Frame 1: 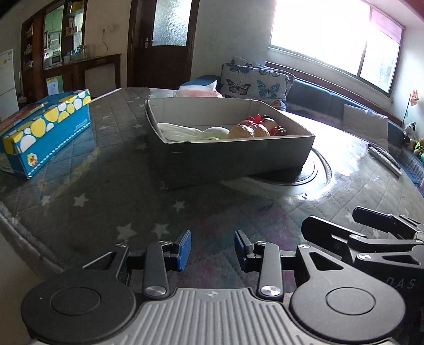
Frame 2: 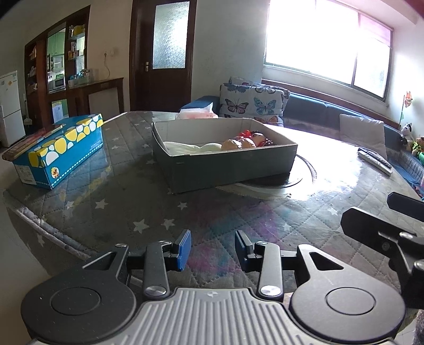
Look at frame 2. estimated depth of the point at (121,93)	221.4 centimeters
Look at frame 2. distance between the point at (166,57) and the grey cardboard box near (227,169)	259.5 centimeters
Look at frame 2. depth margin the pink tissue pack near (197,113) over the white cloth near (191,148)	16.4 centimeters
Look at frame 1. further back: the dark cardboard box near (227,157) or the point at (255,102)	The point at (255,102)
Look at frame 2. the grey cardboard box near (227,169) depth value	34.2 centimeters
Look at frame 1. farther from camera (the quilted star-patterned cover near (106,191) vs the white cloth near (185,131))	The white cloth
